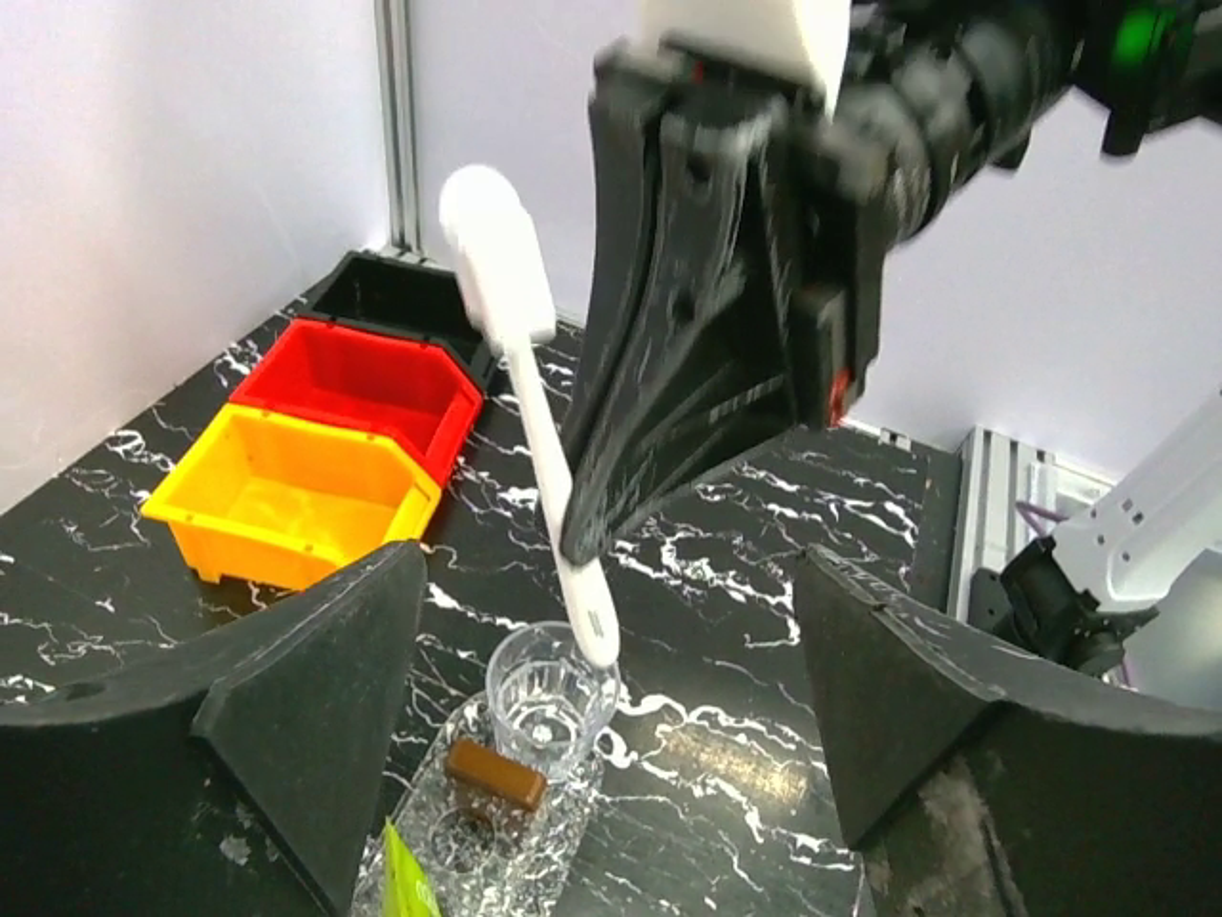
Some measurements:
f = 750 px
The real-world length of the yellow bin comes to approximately 7.4 inches.
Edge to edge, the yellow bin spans 5.0 inches.
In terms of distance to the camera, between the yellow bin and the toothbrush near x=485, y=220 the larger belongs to the yellow bin.
